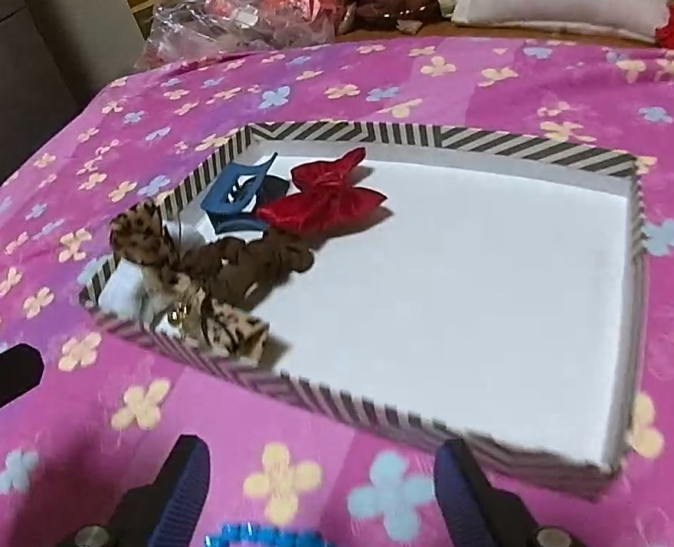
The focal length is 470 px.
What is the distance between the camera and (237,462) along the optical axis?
0.21m

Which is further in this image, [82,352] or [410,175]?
[410,175]

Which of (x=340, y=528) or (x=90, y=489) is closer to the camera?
(x=340, y=528)

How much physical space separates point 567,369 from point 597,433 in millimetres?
37

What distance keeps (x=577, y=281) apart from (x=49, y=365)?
1.191 feet

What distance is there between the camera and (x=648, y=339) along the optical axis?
0.678ft

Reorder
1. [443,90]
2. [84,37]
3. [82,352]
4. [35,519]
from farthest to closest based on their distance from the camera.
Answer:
[84,37] > [443,90] > [82,352] > [35,519]

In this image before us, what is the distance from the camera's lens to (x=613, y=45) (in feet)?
1.97

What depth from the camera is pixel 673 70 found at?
0.39 meters

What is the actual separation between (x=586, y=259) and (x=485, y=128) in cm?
17.7

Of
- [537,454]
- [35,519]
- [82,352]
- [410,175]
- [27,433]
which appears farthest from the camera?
[410,175]

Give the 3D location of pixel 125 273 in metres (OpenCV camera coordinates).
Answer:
(-0.138, -0.002, 0.287)

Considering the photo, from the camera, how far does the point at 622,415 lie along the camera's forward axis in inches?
6.34

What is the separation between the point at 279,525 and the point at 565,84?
1.464 ft

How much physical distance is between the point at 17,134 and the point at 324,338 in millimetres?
1349

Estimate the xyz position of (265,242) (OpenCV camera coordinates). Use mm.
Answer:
(-45, -20, 296)

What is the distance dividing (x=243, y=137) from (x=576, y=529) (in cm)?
38.3

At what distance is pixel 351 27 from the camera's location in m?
0.83

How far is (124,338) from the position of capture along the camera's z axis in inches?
11.44

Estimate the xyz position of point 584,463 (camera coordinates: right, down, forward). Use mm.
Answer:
(89, 65, 140)

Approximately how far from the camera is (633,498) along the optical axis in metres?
0.15

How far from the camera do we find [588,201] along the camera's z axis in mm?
287

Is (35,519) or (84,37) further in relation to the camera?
(84,37)
